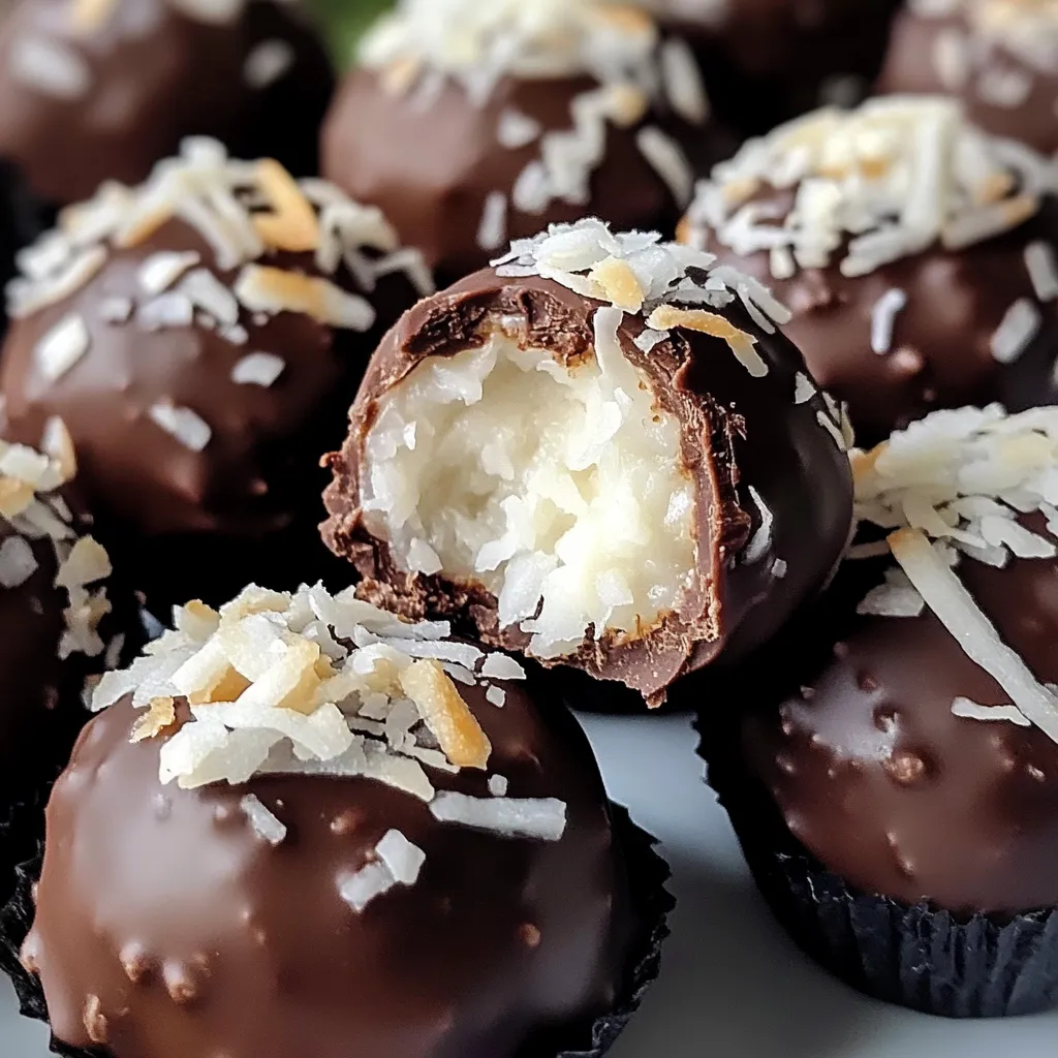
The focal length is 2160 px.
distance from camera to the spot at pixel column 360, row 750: 12.6cm
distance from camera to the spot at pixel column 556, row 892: 12.8cm
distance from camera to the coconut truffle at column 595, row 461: 13.4cm
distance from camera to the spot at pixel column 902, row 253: 16.2cm
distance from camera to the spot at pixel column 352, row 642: 13.3cm
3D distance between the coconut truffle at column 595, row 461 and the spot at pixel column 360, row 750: 2.3cm
